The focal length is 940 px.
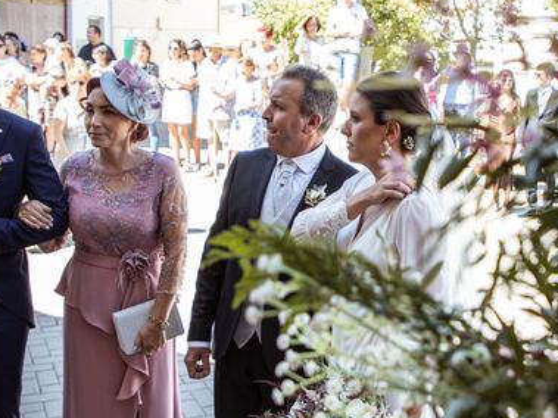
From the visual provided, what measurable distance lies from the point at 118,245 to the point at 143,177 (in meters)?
0.30

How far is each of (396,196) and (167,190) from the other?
137 cm

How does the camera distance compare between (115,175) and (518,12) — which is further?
(115,175)

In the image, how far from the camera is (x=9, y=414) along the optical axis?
381cm

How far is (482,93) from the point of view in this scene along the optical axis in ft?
3.59

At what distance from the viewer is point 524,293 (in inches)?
49.9

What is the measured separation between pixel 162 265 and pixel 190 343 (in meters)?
0.35

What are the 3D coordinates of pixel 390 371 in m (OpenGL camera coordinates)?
(0.14, -0.21, -1.21)

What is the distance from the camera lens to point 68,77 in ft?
45.7

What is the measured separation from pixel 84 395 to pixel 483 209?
3.25 metres

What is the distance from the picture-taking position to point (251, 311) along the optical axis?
108 centimetres

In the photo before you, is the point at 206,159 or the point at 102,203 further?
the point at 206,159

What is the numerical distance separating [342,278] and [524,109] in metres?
0.29

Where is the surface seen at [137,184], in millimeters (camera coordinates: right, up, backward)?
(-585, 100, -3919)

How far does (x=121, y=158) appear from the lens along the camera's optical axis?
3.95 m

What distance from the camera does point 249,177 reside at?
3.74 m

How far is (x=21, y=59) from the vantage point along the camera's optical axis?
17.7 metres

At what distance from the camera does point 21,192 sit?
3.86 metres

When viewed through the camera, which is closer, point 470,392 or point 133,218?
point 470,392

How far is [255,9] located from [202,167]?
329 inches

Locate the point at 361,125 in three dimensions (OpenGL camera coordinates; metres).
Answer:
(0.27, 0.27, -3.08)

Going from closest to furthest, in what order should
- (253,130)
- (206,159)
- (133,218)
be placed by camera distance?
1. (133,218)
2. (253,130)
3. (206,159)

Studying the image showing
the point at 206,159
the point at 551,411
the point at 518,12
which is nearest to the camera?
the point at 551,411
